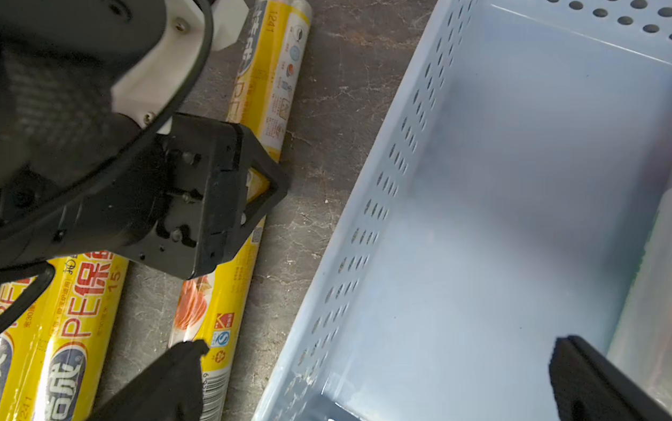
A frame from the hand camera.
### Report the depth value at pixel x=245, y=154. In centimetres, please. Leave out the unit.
18.1

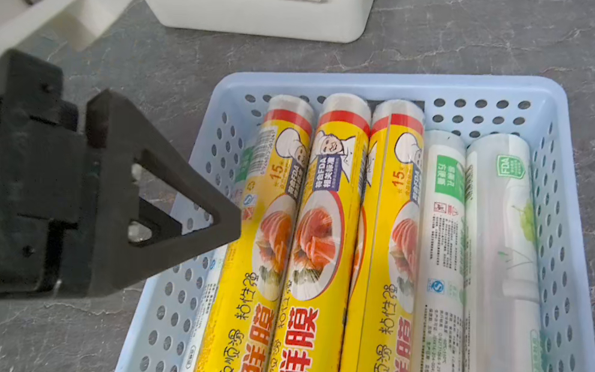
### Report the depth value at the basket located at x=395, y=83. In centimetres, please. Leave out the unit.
30.2

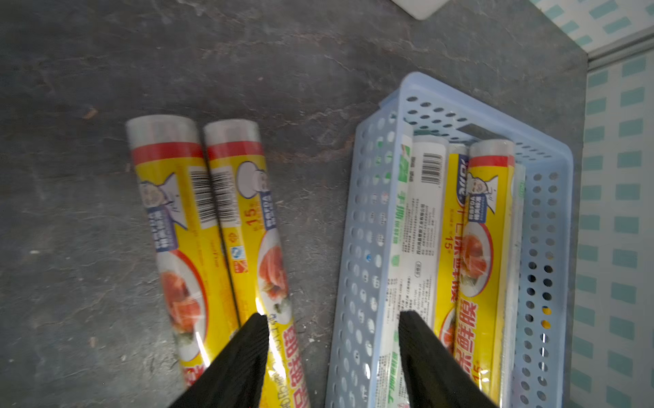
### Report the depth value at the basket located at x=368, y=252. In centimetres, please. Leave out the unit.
18.7

